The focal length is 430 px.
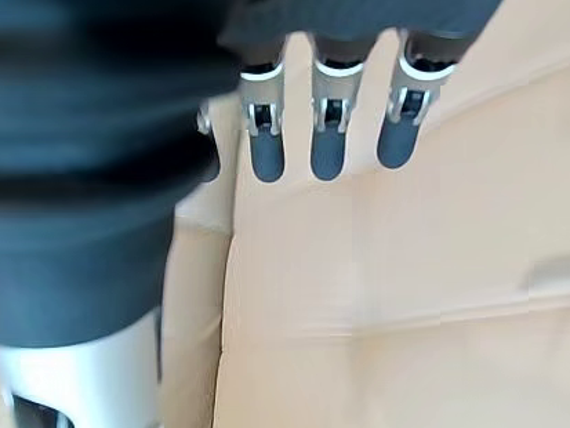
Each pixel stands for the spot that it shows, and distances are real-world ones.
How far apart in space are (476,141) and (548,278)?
0.435 ft

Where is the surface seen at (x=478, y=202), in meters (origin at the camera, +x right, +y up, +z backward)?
(0.158, 0.008, -0.380)

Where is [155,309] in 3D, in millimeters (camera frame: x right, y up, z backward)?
(-24, -18, -77)

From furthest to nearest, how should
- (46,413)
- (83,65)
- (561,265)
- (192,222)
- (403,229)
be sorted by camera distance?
(192,222) → (403,229) → (561,265) → (46,413) → (83,65)

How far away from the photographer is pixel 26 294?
0.06m

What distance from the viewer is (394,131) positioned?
0.17m

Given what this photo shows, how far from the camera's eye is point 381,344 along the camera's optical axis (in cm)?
39.9

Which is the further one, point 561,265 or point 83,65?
point 561,265

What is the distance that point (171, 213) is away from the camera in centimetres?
6.8

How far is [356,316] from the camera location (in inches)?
16.91

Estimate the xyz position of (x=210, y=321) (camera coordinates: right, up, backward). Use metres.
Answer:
(-0.110, -0.159, -0.624)

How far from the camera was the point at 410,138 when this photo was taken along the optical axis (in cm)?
17.7

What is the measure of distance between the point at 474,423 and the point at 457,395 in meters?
0.02

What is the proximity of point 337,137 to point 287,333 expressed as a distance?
365 mm

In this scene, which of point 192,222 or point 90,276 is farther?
point 192,222

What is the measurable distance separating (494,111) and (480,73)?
4.3 cm

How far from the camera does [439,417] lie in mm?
339

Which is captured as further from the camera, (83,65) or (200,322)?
(200,322)

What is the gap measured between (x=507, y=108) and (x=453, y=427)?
0.853ft

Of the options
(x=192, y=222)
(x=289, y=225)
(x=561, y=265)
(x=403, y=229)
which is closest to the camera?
(x=561, y=265)

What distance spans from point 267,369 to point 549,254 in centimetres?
31.5

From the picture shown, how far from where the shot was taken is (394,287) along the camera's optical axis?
409mm

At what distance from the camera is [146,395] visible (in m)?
0.08
